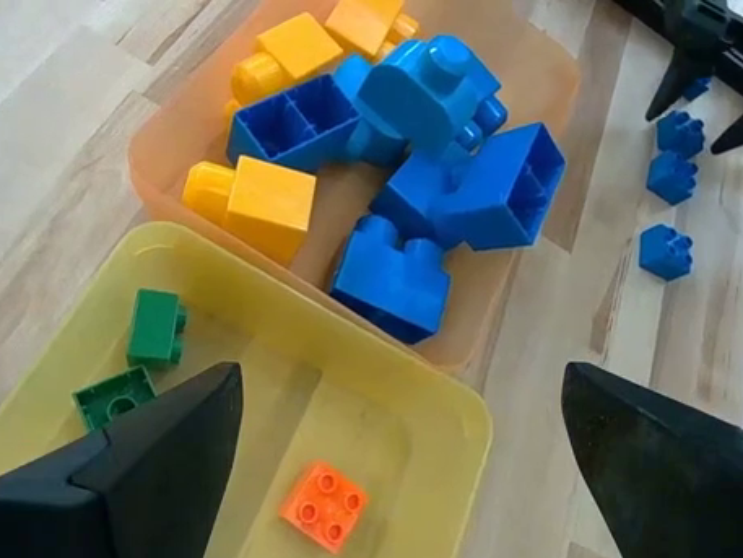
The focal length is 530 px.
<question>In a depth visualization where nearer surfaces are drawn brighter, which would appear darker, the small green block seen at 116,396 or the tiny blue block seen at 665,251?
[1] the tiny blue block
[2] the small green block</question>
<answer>1</answer>
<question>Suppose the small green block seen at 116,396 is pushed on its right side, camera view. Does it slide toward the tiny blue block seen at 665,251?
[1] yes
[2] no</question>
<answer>2</answer>
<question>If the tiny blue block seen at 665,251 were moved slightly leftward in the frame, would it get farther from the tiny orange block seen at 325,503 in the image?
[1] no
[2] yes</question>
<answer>1</answer>
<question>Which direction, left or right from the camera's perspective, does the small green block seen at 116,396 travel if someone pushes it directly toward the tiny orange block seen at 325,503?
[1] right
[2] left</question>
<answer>1</answer>
